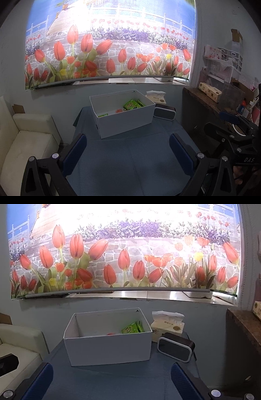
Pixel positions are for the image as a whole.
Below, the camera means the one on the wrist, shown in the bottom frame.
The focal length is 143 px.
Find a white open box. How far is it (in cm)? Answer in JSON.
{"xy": [108, 349], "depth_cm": 46.1}
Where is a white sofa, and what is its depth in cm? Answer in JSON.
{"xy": [4, 347], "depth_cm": 103.7}
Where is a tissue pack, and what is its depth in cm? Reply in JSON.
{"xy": [168, 324], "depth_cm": 54.4}
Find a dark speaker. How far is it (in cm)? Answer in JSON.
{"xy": [177, 346], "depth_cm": 45.3}
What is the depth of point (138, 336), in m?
0.44
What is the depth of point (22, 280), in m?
0.79
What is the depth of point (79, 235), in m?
0.60
